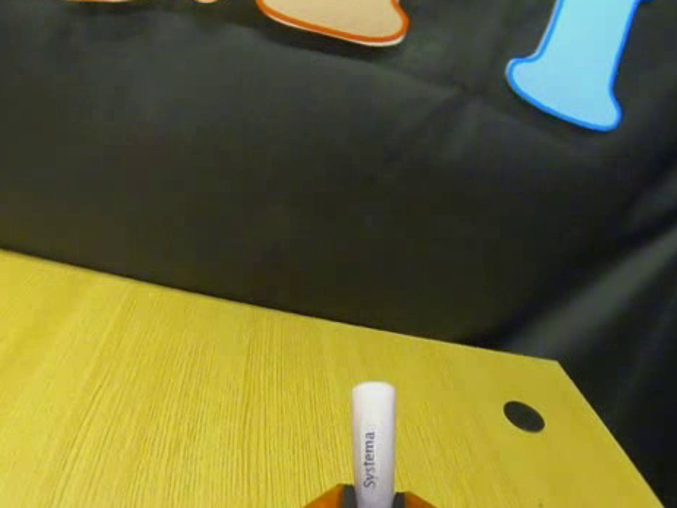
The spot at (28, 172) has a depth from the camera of 43.9 centimeters.
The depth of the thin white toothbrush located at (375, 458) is 12.1 centimeters.
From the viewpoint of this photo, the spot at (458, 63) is 45.9 centimeters away.
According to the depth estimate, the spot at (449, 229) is 56.6 centimeters from the camera.
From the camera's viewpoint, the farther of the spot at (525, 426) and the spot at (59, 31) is the spot at (525, 426).
